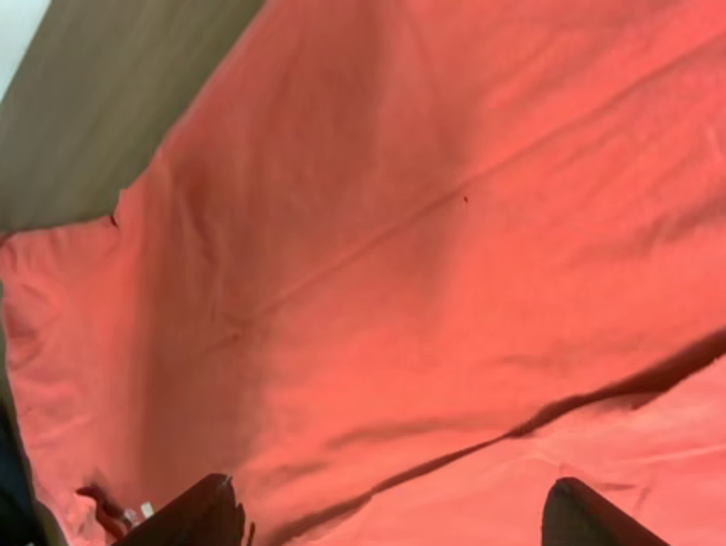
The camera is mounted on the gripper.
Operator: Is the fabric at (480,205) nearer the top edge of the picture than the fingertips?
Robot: Yes
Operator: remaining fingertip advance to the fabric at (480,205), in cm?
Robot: About 17.0 cm
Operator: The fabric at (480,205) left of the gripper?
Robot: No
